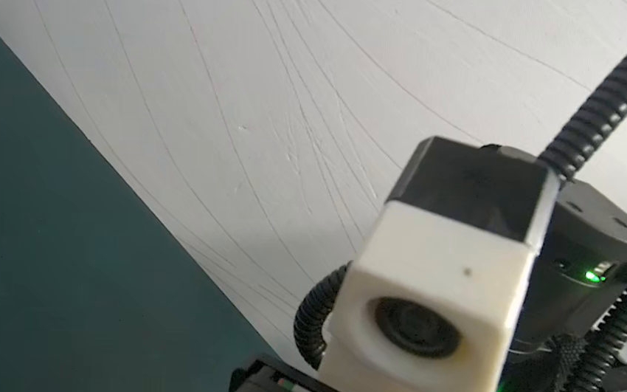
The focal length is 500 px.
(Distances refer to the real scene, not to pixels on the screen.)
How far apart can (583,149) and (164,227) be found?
1.885ft

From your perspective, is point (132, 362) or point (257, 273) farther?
point (257, 273)

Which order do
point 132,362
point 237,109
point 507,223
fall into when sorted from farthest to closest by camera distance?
point 237,109 → point 132,362 → point 507,223

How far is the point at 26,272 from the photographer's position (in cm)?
38.1

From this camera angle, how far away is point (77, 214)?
0.504 metres

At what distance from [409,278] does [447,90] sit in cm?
59.1

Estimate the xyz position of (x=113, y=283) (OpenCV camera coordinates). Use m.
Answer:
(-0.204, 0.083, 0.469)

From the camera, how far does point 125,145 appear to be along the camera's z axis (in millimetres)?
704

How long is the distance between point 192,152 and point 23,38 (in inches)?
11.74

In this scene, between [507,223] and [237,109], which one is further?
[237,109]

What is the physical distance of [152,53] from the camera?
0.686 m

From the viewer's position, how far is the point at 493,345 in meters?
0.105

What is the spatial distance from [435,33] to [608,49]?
7.36 inches

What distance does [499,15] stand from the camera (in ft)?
2.138

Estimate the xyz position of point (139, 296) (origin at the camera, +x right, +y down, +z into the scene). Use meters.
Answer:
(-0.186, 0.100, 0.495)

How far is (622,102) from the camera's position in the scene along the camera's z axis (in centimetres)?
15.0

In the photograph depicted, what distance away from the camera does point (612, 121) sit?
0.150m

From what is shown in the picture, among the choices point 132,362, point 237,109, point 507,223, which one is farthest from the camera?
point 237,109

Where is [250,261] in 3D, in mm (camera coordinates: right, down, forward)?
(-96, 91, 711)

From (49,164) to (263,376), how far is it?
46.3 centimetres

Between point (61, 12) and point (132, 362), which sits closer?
point (132, 362)

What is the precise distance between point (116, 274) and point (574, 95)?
0.557 m

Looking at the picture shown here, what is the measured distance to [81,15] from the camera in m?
0.687
